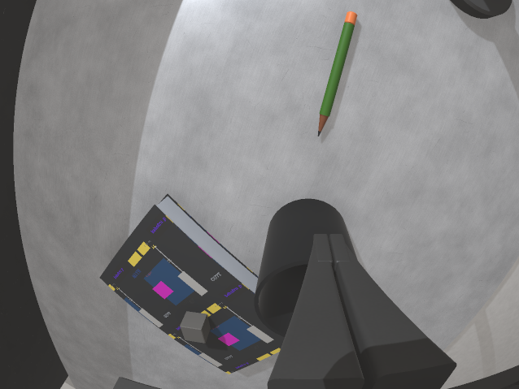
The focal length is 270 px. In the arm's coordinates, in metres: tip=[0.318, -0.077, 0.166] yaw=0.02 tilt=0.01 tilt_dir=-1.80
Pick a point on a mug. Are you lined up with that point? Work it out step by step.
Mug: at (290, 252)
Going straight down, the gripper lands at: (313, 179)
Gap right in the picture ≈ -0.018 m
Gap up in the picture ≈ -0.022 m
Picture right, in the arm's axes = (cos(yaw), sin(yaw)) = (cos(0.02), sin(0.02)) = (1.000, 0.020)
Picture up, in the arm's axes = (-sin(yaw), cos(yaw)) = (-0.020, 1.000)
Move = gap right × picture right + gap up × picture up = -0.018 × (1.000, 0.020) + (-0.022) × (-0.020, 1.000) = (-0.018, -0.022) m
Target = tip + move = (0.318, -0.077) + (-0.018, -0.022) = (0.300, -0.099) m
Distance to move = √((-0.018)² + (-0.022)²) = 0.028 m
Lined up (within 0.02 m)? 0.028 ≥ 0.02, so no
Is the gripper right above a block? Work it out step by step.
Block: at (195, 326)
Going straight down, the gripper lands at: (313, 179)
Gap right in the picture ≈ -0.116 m
Gap up in the picture ≈ -0.147 m
Picture right, in the arm's axes = (cos(yaw), sin(yaw)) = (cos(0.02), sin(0.02)) = (1.000, 0.020)
Picture up, in the arm's axes = (-sin(yaw), cos(yaw)) = (-0.020, 1.000)
Move = gap right × picture right + gap up × picture up = -0.116 × (1.000, 0.020) + (-0.147) × (-0.020, 1.000) = (-0.113, -0.149) m
Target = tip + move = (0.318, -0.077) + (-0.113, -0.149) = (0.205, -0.226) m
Distance to move = √((-0.113)² + (-0.149)²) = 0.187 m
Lined up (within 0.02 m)? 0.187 ≥ 0.02, so no
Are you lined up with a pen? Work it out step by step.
Pen: at (337, 69)
Going straight down, the gripper lands at: (313, 179)
Gap right in the picture ≈ 0.016 m
Gap up in the picture ≈ 0.097 m
Picture right, in the arm's axes = (cos(yaw), sin(yaw)) = (cos(0.02), sin(0.02)) = (1.000, 0.020)
Picture up, in the arm's axes = (-sin(yaw), cos(yaw)) = (-0.020, 1.000)
Move = gap right × picture right + gap up × picture up = 0.016 × (1.000, 0.020) + 0.097 × (-0.020, 1.000) = (0.014, 0.097) m
Target = tip + move = (0.318, -0.077) + (0.014, 0.097) = (0.332, 0.020) m
Distance to move = √(0.014² + 0.097²) = 0.098 m
Lined up (within 0.02 m)? 0.098 ≥ 0.02, so no
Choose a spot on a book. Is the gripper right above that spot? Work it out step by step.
Book: at (191, 281)
Going straight down, the gripper lands at: (313, 179)
Gap right in the picture ≈ -0.119 m
Gap up in the picture ≈ -0.102 m
Picture right, in the arm's axes = (cos(yaw), sin(yaw)) = (cos(0.02), sin(0.02)) = (1.000, 0.020)
Picture up, in the arm's axes = (-sin(yaw), cos(yaw)) = (-0.020, 1.000)
Move = gap right × picture right + gap up × picture up = -0.119 × (1.000, 0.020) + (-0.102) × (-0.020, 1.000) = (-0.117, -0.104) m
Target = tip + move = (0.318, -0.077) + (-0.117, -0.104) = (0.201, -0.181) m
Distance to move = √((-0.117)² + (-0.104)²) = 0.157 m
Lined up (within 0.02 m)? 0.157 ≥ 0.02, so no
